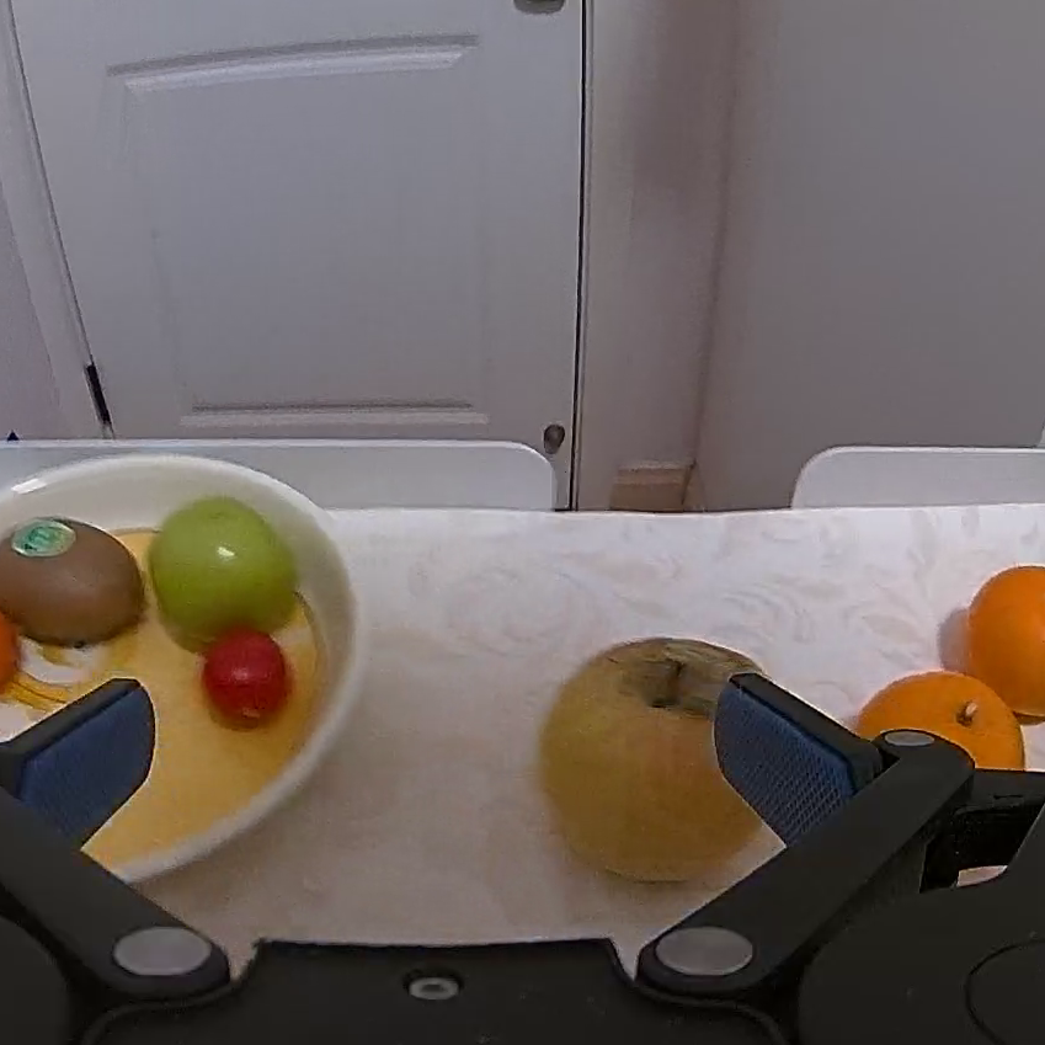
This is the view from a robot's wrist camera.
the red cherry tomato @ (245, 672)_width:
1.1 inches
gripper opening for the green apple @ (217, 561):
2.0 inches
the green apple @ (217, 561) z-depth:
11.9 inches
Distance (the bowl @ (128, 489), the green apple @ (217, 561)):
3.6 inches
